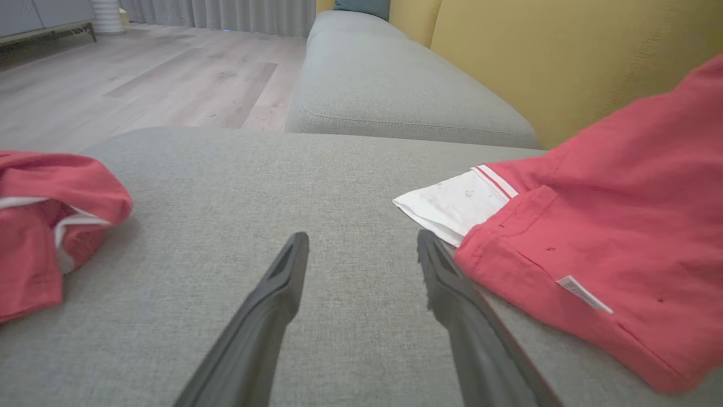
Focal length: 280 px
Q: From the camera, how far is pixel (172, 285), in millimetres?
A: Somewhere near 169 mm.
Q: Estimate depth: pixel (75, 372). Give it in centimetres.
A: It's about 12.9 cm away.
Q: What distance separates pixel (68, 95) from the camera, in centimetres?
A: I'd say 124.8 cm.
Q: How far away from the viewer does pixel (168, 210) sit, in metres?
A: The depth is 0.219 m.
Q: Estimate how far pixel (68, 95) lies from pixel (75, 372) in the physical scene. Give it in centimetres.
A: I'd say 181.4 cm.
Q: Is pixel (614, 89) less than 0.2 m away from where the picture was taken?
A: No
